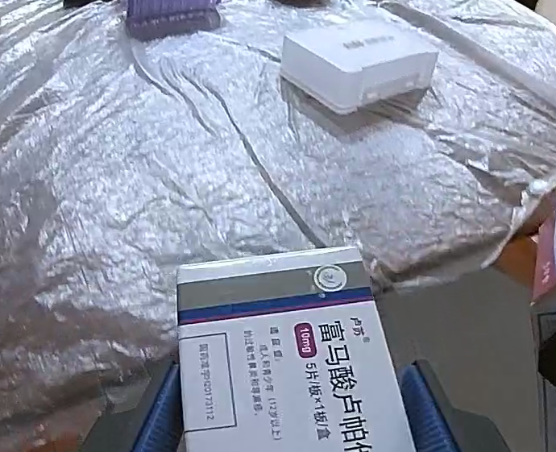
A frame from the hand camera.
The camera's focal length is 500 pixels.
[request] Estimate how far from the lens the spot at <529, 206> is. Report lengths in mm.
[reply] 207mm
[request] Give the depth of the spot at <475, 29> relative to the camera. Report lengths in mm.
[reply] 362mm
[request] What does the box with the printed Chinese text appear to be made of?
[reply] It appears to be made of thin cardboard.
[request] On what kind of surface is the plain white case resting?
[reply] A shiny, wrinkled plastic covering
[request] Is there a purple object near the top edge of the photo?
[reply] Yes, a purple object is visible near the top edge.
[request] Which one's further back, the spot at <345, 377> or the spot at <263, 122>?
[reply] the spot at <263, 122>
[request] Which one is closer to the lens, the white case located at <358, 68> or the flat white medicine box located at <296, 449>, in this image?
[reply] the flat white medicine box
